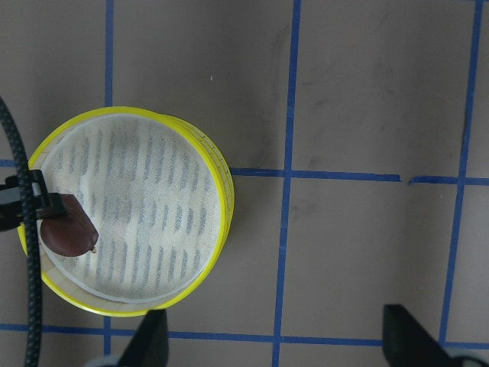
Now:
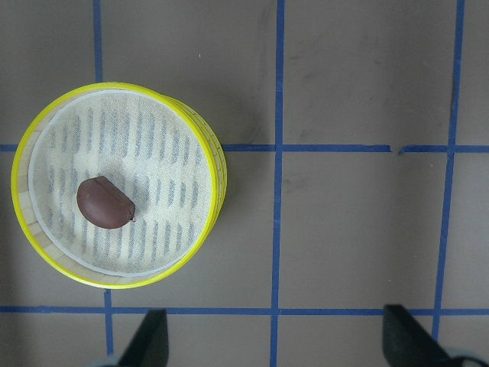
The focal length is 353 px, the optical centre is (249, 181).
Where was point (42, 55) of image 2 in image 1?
[52, 71]
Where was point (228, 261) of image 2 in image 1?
[231, 286]
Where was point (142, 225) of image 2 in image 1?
[147, 251]
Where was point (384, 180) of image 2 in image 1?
[393, 210]
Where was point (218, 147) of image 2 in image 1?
[227, 172]
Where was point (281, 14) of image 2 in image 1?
[295, 40]
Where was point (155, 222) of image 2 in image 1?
[160, 247]
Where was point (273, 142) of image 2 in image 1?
[282, 167]
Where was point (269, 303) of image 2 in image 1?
[271, 331]
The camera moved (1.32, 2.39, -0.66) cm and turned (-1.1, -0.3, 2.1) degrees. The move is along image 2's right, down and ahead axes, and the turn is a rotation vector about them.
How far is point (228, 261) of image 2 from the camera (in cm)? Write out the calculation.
Match in image 1: (231, 286)
Lens distortion: small
Corrected for the turn = (231, 286) rotated by (1.1, 0.3, -2.1) degrees = (237, 279)
Parallax in y = 279 - 261 = 18 px
Pixels from centre = 279 - 181 = 98 px
Depth = (focal length * move down - pixels from centre * move ahead) / parallax = (353 * 2.39 - 98 * (-0.66)) / 18 = (843.67 - (-64.68)) / 18 = 908.35 / 18 = 50.5 cm
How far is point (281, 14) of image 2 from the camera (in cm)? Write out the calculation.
Match in image 1: (295, 40)
Lens distortion: small
Corrected for the turn = (295, 40) rotated by (1.1, 0.3, -2.1) degrees = (292, 30)
Parallax in y = 30 - 14 = 16 px
Pixels from centre = 30 - 181 = -151 px
Depth = (focal length * move down - pixels from centre * move ahead) / parallax = (353 * 2.39 - (-151) * (-0.66)) / 16 = (843.67 - 99.66) / 16 = 744.01 / 16 = 46.5 cm
